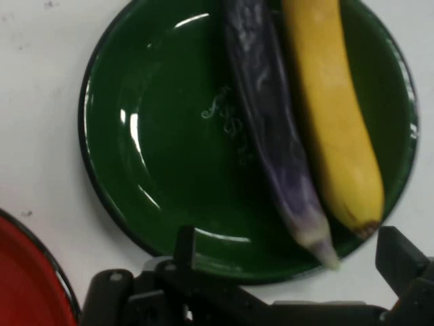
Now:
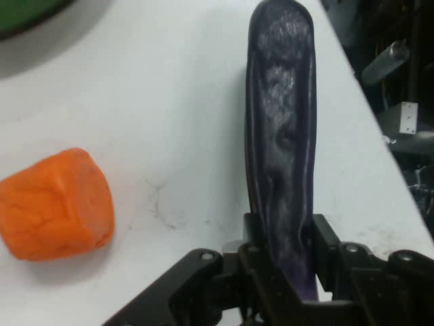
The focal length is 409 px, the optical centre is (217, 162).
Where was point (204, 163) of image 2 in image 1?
out of view
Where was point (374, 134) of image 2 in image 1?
out of view
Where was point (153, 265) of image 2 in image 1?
out of view
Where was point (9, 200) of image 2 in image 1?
out of view
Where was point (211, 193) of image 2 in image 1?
out of view
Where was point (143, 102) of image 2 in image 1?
out of view
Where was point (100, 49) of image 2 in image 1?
[327, 293]
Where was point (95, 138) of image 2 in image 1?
out of view
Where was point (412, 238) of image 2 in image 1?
out of view
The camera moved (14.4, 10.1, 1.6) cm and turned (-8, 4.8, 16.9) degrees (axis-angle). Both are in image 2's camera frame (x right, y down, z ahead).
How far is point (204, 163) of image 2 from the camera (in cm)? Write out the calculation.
Same point in image 1: out of view, so can't triangulate
Depth ≈ 26.9 cm
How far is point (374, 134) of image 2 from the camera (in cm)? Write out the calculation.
Same point in image 1: out of view, so can't triangulate
Depth ≈ 27.0 cm
